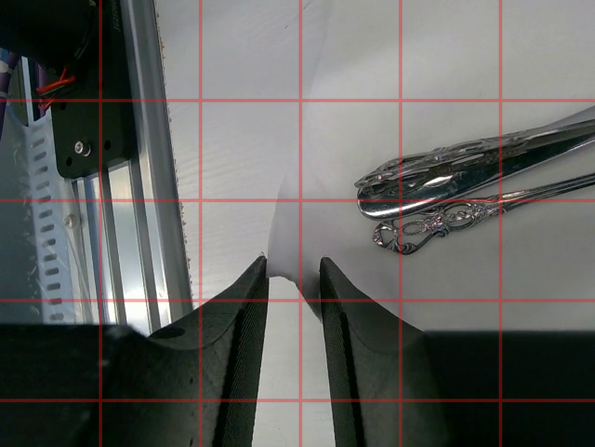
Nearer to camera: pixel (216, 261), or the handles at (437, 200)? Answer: handles at (437, 200)
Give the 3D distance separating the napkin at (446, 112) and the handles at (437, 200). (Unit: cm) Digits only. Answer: 3.8
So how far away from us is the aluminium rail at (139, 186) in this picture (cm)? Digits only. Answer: 23.0
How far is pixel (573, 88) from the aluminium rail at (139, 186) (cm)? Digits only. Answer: 22.6
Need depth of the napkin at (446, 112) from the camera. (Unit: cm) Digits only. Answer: 15.3
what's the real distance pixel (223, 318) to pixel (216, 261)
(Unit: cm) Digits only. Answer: 12.5
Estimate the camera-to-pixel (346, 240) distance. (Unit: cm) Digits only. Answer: 17.3
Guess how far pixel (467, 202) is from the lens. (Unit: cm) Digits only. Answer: 14.8
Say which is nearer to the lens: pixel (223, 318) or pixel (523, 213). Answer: pixel (223, 318)
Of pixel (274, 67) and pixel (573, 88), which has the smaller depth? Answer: pixel (573, 88)
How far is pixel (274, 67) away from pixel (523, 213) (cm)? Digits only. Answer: 13.6
